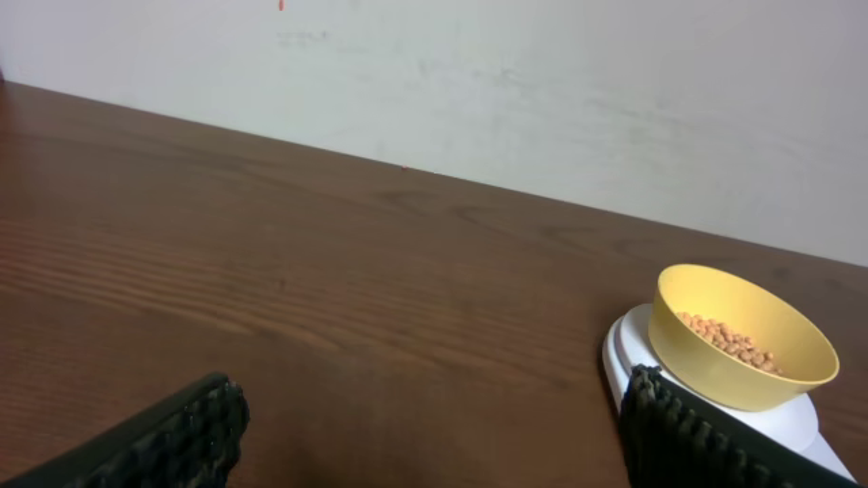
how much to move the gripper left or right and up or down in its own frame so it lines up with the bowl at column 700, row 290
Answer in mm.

Right by 213 millimetres, down by 117 millimetres.

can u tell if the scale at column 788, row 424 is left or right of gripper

Right.

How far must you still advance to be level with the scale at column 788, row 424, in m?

0.14 metres.

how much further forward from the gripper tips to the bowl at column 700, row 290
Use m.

0.23 metres.

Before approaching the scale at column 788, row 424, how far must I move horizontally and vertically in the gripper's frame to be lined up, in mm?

Right by 236 millimetres, down by 165 millimetres.

